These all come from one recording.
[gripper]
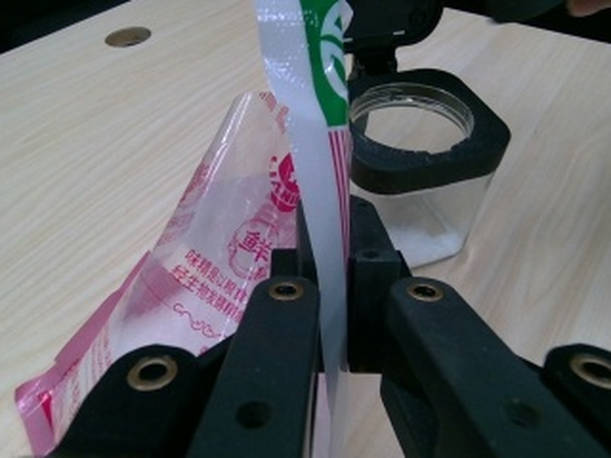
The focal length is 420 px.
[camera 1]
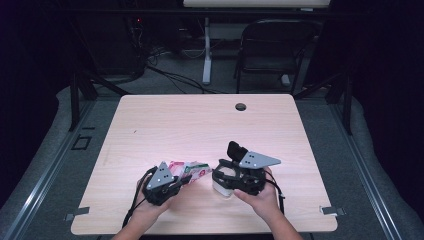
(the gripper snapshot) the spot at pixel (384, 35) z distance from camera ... 21.7 centimetres.
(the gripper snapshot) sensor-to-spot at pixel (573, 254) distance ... 23.8 centimetres.
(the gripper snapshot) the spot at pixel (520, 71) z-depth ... 37.4 centimetres.
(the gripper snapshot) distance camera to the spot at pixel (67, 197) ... 28.3 centimetres.
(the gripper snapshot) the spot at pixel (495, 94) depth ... 35.1 centimetres.
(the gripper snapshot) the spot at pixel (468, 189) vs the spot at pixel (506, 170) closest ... The spot at pixel (468, 189).
